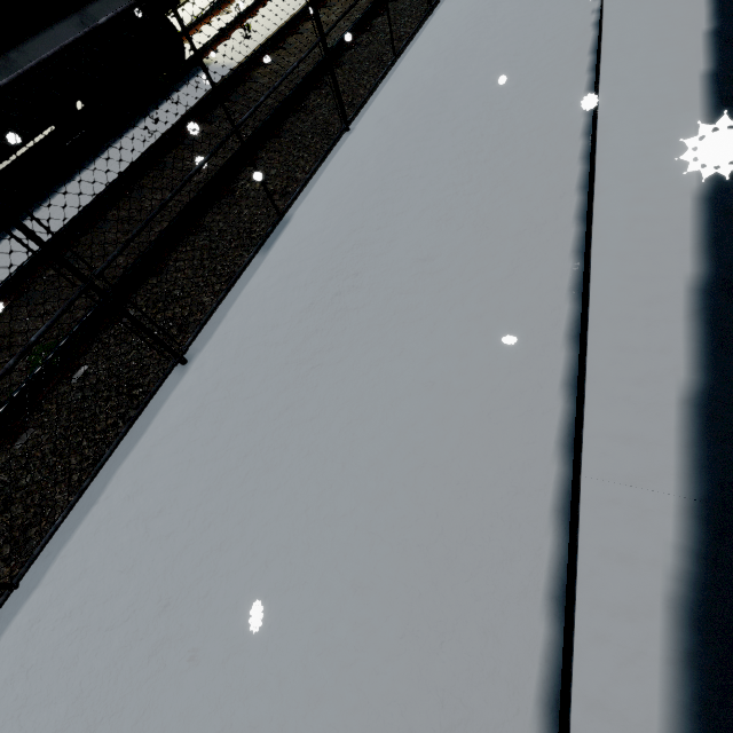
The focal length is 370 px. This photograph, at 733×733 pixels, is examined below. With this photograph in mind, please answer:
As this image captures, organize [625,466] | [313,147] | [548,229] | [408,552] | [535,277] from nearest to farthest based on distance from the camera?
[625,466], [408,552], [535,277], [548,229], [313,147]

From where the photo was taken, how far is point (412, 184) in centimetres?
438

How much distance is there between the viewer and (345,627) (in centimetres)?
237

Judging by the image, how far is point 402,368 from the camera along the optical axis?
10.8 feet

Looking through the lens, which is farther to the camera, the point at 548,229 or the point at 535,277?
the point at 548,229

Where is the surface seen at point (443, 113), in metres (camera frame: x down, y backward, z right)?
(-3.49, -5.06, 1.07)

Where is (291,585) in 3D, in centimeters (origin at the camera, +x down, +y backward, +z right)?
(155, -258, -53)

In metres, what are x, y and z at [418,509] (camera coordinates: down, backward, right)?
(1.03, -2.64, 0.38)

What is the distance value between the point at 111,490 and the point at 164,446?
508mm

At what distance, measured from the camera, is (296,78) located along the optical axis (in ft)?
22.0

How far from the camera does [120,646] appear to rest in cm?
260

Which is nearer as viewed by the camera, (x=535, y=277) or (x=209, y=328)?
(x=535, y=277)

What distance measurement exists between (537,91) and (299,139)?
351cm

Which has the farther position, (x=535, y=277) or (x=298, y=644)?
(x=535, y=277)

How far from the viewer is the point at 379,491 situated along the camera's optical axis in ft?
9.10

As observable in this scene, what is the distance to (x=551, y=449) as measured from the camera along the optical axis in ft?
8.63

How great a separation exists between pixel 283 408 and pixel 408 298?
165 cm

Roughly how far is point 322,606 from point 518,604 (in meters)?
1.25

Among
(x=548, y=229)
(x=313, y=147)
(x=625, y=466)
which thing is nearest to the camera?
(x=625, y=466)

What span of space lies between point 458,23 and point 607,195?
5.74m

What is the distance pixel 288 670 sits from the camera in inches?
91.7

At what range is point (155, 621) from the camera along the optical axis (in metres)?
2.67

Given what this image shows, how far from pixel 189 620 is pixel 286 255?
3436 millimetres
